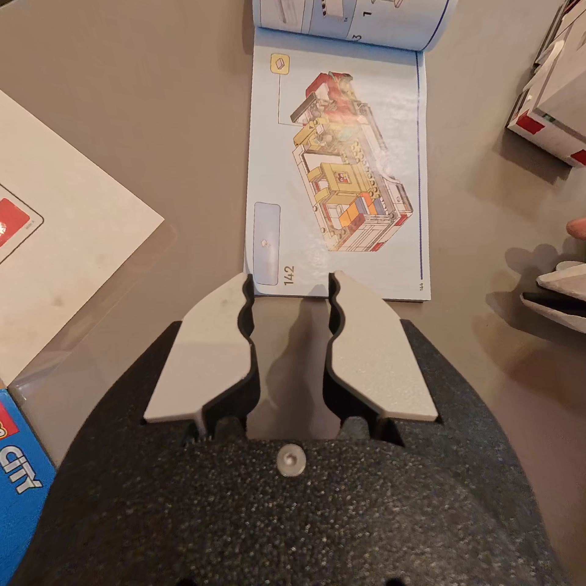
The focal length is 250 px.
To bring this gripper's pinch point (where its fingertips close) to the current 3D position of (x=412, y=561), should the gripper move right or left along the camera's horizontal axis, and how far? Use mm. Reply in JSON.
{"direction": "right", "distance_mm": 19}

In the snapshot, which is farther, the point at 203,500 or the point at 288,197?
the point at 288,197

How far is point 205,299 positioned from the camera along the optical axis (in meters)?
0.10

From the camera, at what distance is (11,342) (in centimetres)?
14.3

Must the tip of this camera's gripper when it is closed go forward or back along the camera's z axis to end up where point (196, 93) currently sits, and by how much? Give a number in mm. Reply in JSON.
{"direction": "forward", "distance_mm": 25}

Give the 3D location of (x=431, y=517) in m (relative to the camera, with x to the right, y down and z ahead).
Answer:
(0.024, 0.039, 0.042)

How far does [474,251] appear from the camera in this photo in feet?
0.59

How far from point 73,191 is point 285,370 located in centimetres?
17.6

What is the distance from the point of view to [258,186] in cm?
16.5

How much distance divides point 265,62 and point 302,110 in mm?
42

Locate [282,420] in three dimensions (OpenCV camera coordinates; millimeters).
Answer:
(-7, 81, 156)

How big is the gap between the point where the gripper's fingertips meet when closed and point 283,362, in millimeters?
57

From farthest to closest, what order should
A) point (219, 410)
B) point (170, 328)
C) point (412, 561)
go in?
point (170, 328) → point (219, 410) → point (412, 561)

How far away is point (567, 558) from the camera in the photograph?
6.55 inches

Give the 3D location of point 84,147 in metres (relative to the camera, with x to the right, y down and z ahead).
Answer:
(-0.134, -0.093, 0.158)

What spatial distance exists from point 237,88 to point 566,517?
0.37 meters

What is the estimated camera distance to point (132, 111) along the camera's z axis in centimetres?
16.3

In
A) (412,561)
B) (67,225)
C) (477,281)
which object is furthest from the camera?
(477,281)

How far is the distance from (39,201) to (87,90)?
80mm

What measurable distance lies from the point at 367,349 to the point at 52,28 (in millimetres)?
279

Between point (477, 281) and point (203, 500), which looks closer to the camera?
point (203, 500)

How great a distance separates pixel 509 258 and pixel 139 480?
242 mm

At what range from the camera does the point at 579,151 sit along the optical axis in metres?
0.18

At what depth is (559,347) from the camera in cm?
18.1

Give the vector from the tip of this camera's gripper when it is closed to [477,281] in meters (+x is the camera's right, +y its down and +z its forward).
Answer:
(0.135, 0.002, 0.035)

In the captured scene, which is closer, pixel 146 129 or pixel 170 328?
pixel 170 328

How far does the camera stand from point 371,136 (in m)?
0.18
